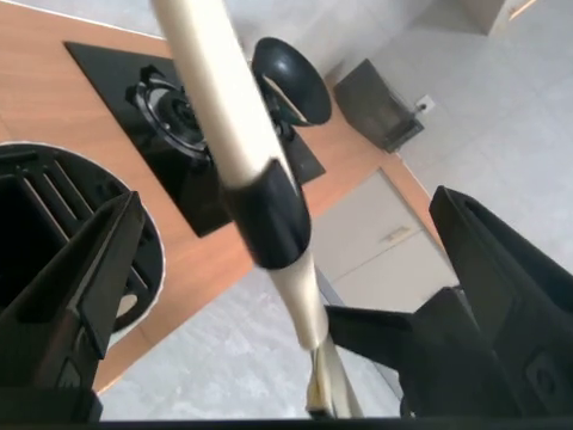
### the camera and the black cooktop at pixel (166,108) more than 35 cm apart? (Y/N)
Y.

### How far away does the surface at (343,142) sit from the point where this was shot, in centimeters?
143.7 cm.

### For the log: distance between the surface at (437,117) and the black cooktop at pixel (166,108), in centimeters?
129.7 cm.

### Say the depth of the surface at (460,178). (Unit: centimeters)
168.2 cm.

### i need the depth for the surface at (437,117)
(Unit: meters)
1.670 m.

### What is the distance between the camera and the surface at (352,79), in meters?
1.635 m.

